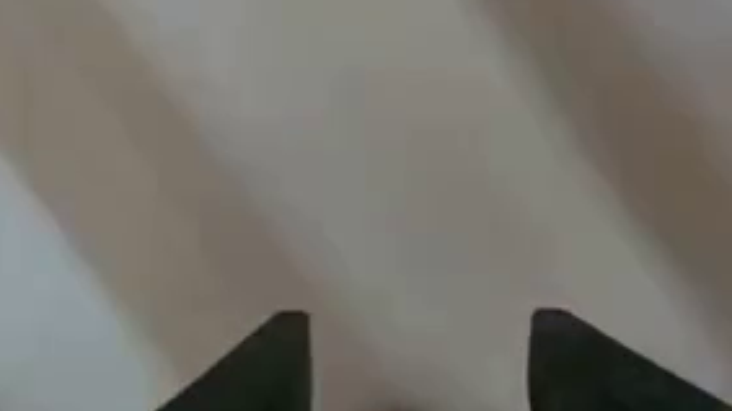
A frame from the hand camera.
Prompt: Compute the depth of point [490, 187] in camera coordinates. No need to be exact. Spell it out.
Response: one hundred fifty millimetres

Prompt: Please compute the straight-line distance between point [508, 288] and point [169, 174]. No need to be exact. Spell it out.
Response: sixty-seven millimetres

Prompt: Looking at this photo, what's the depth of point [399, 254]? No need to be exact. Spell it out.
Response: one hundred fifty-five millimetres

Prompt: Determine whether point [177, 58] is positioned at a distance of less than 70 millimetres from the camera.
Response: no

